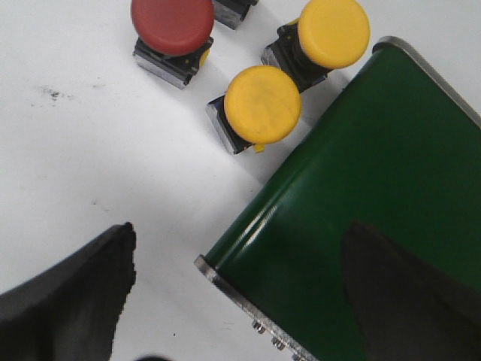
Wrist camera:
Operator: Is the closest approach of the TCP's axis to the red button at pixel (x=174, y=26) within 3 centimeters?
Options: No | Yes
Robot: No
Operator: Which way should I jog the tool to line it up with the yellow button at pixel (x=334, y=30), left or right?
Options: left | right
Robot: right
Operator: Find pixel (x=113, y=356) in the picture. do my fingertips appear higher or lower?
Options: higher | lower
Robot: higher
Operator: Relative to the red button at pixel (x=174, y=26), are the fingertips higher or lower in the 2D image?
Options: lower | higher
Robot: lower
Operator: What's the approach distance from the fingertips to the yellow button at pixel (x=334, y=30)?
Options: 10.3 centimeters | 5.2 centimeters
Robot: 10.3 centimeters
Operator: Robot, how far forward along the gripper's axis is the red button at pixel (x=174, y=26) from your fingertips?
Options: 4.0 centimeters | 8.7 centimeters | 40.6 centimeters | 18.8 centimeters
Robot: 8.7 centimeters
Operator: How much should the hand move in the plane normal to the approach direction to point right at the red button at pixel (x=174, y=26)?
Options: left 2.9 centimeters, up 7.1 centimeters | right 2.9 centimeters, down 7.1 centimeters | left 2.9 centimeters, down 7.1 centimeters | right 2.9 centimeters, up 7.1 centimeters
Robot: left 2.9 centimeters, up 7.1 centimeters
